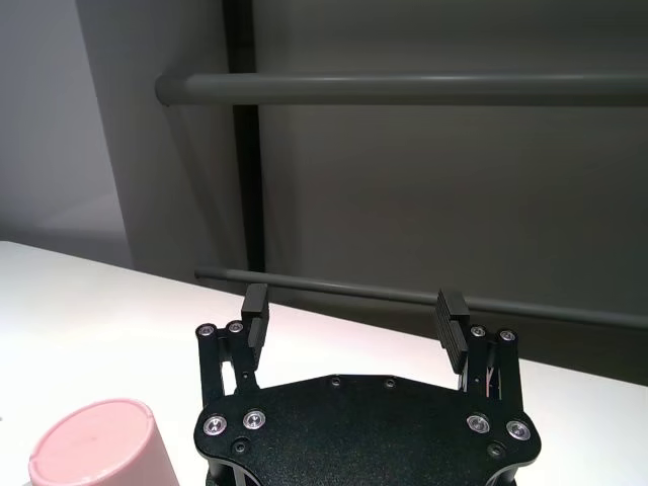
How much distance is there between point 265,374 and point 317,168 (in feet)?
1.899

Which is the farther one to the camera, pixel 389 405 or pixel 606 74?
pixel 606 74

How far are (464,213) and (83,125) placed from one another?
0.670m

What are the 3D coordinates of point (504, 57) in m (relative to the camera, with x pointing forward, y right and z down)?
(0.680, 0.307, -0.327)

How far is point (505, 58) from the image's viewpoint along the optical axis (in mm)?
681

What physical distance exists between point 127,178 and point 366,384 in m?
0.592

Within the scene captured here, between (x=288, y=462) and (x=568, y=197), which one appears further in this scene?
(x=568, y=197)

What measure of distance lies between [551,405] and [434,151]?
554 millimetres

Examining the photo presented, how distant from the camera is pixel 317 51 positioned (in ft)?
2.509

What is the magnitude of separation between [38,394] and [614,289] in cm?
91.8

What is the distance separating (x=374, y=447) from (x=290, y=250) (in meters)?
0.864

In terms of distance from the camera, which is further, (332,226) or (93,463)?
(332,226)

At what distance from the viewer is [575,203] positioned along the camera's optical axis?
733mm

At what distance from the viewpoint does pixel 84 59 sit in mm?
513

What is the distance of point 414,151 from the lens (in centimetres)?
77.9

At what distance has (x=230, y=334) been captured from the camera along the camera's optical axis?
5.93 inches

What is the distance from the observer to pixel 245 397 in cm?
11.2

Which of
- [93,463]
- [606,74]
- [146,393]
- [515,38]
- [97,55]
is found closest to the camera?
[93,463]

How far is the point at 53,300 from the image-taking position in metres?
0.466

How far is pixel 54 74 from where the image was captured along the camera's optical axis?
534mm

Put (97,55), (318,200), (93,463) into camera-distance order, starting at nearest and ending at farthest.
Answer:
(93,463) → (97,55) → (318,200)

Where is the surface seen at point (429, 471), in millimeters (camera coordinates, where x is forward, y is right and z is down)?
(94, 25, 53)

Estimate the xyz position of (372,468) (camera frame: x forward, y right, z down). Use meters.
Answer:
(0.095, 0.011, 0.053)
